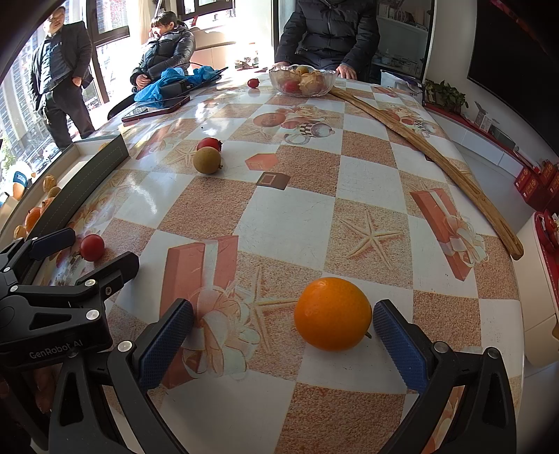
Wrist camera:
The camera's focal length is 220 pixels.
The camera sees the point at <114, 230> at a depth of fifteen centimetres.
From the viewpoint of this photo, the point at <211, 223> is fifteen centimetres away.
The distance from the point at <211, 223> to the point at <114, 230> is ten centimetres.
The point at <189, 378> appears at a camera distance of nine centimetres.
